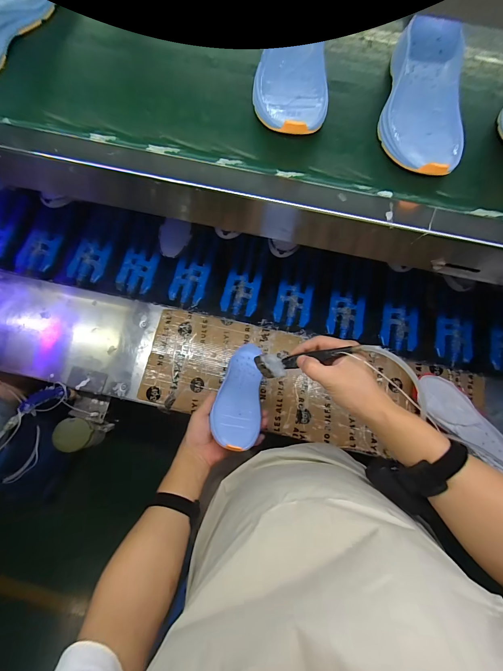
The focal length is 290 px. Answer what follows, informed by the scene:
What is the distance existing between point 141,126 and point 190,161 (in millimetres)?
83

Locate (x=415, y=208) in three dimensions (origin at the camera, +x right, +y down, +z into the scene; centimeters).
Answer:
(21.3, -16.5, 37.6)

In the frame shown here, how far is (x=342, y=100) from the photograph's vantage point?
0.370 metres

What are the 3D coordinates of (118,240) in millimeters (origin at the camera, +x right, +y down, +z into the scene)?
(-348, -248, 758)

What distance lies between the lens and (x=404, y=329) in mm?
721

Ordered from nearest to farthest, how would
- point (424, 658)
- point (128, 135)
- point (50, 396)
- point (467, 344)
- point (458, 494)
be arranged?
point (424, 658), point (458, 494), point (128, 135), point (50, 396), point (467, 344)

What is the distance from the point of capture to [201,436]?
0.508 meters

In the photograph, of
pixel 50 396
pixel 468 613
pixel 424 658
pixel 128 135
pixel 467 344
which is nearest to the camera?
pixel 424 658

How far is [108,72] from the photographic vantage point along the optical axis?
38.3 centimetres

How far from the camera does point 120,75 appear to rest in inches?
15.03

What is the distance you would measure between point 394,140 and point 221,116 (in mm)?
215

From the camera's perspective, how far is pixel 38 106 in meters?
0.367

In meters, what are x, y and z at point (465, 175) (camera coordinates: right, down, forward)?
(0.268, -0.200, 0.362)

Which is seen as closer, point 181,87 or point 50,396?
point 181,87

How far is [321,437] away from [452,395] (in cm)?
29.7

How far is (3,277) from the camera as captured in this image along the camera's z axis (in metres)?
0.694

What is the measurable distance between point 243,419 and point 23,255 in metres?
0.700

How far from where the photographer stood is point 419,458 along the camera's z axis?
32.5 centimetres

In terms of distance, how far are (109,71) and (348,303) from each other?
625 millimetres

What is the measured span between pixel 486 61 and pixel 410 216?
230mm

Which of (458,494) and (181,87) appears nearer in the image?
(458,494)

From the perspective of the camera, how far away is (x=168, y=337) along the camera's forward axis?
68.3 centimetres

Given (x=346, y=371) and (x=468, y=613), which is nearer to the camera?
(x=468, y=613)
